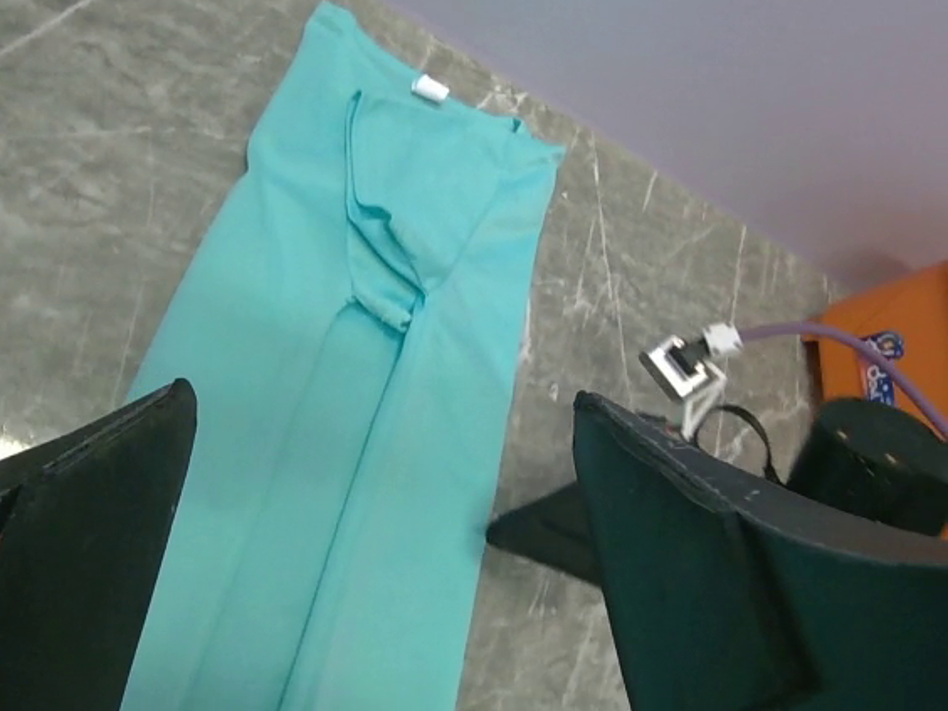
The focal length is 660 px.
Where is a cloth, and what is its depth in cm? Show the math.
Position in the image: (340, 328)
Endpoints: (151, 348), (504, 417)
Span in the image = √((504 - 151)² + (417 - 348)²) = 360 px
Actual span ≈ 24.7 cm
Distance = focal length × actual span / span in the image = 660 × 24.7 / 360 = 45.3 cm
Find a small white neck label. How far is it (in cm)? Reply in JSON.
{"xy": [427, 86], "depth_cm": 53.6}
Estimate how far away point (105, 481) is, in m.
0.106
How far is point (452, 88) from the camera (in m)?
0.570
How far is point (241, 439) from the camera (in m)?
0.383
